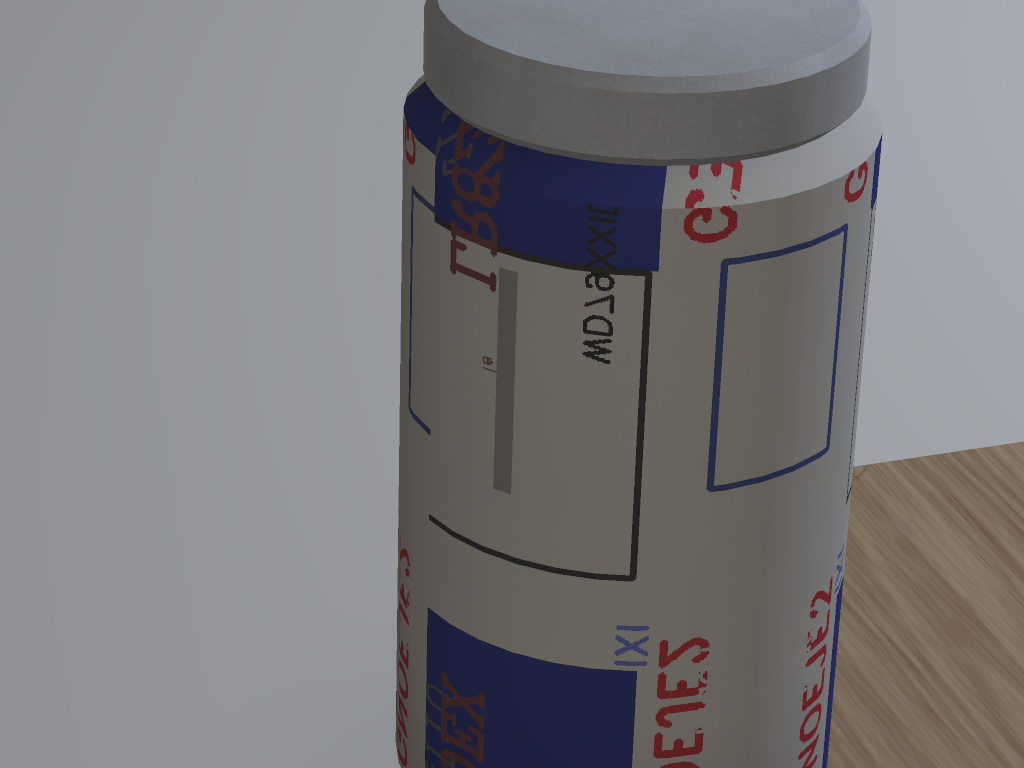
**distance from camera to the point at (579,268)? Answer in cm.**
48.9

**the camera and the jar at (630,379) less than 40cm apart?**
no

**Estimate depth: the point at (454,431). Answer in cm.**
51.6

**Depth estimate for the point at (394,122), please. Answer in cm.**
86.2

**i need the depth for the point at (842,156)
Answer in cm.**
49.8

**What's the distance to the point at (141,585) from the camera position? Answer in cm.**
63.5

